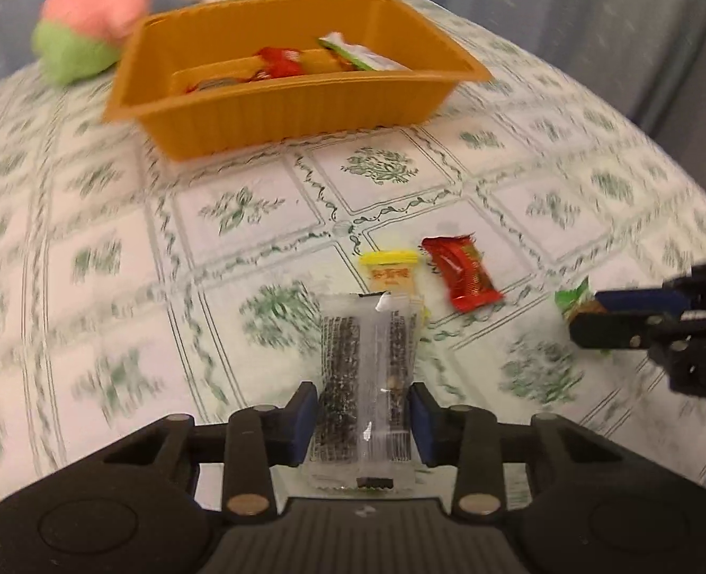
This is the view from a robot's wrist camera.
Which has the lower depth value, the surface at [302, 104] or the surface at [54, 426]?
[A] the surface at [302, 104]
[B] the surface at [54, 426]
B
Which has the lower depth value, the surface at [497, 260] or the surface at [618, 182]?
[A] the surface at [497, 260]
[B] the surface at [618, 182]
A
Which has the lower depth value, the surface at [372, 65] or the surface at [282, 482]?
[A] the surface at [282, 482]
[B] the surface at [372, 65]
A
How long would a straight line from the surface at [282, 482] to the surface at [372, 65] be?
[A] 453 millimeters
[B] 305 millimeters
B
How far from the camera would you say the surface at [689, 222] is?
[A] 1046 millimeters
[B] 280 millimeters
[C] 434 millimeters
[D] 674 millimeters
B
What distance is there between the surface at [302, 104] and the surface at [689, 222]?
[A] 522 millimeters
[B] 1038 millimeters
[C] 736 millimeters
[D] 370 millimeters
D
